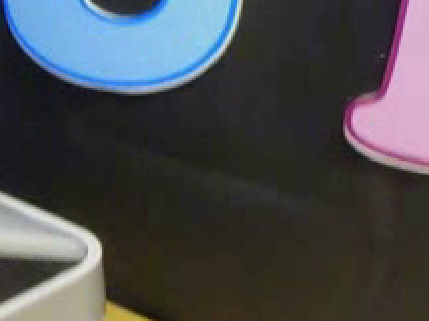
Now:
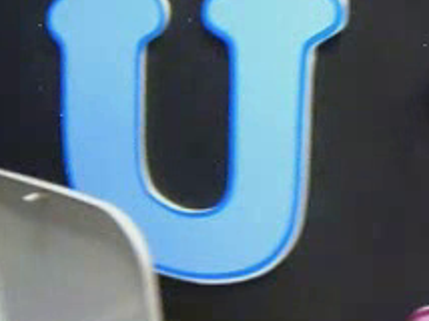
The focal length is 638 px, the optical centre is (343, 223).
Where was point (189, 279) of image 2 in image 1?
[118, 90]
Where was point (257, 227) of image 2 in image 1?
[192, 28]
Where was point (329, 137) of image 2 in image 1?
out of view
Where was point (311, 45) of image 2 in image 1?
out of view
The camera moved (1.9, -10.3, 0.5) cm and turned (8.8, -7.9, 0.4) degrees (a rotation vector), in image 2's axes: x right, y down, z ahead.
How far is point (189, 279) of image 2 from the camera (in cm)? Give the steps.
Match in image 1: (118, 90)
Lens distortion: too large to triangulate
Depth by eye ≈ 60.1 cm
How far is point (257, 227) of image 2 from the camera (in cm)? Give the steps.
Match in image 1: (192, 28)
Lens distortion: too large to triangulate
Depth by eye ≈ 53.8 cm
